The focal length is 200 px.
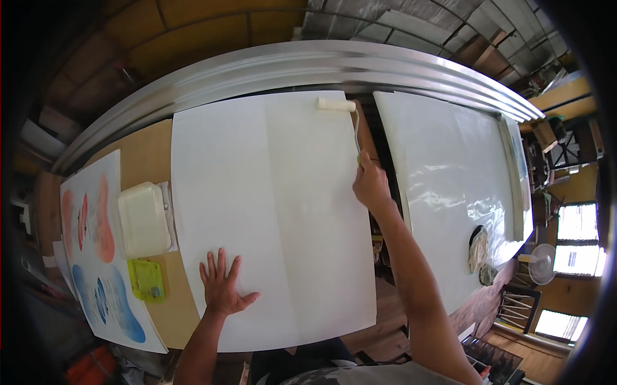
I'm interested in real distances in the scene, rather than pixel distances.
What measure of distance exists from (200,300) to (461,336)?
9.477 feet

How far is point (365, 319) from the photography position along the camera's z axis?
50.4 cm

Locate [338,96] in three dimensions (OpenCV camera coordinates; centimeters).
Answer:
(7.6, -30.7, 50.8)

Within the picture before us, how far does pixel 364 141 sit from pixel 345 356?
2.362 feet

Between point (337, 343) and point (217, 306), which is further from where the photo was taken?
point (337, 343)

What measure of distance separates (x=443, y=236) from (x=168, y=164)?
0.839m

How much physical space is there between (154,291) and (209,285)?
21.2 cm

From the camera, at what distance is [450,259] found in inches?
20.81

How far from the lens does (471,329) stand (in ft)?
5.021

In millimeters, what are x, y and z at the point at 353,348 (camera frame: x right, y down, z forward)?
(330, 1155, 1220)

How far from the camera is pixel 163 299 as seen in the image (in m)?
0.395

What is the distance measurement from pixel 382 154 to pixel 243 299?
2.091 ft

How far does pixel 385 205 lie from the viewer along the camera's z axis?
1.235 feet

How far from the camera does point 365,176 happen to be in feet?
1.340

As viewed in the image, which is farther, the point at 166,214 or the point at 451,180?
the point at 451,180

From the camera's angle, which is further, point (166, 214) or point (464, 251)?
point (464, 251)

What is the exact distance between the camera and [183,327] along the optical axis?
0.401 meters

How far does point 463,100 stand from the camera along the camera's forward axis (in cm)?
56.8

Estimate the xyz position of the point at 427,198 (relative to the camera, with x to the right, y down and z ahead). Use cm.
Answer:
(34.9, -1.3, 51.8)

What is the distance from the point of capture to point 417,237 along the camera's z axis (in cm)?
50.2

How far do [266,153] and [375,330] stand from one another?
147.4 centimetres
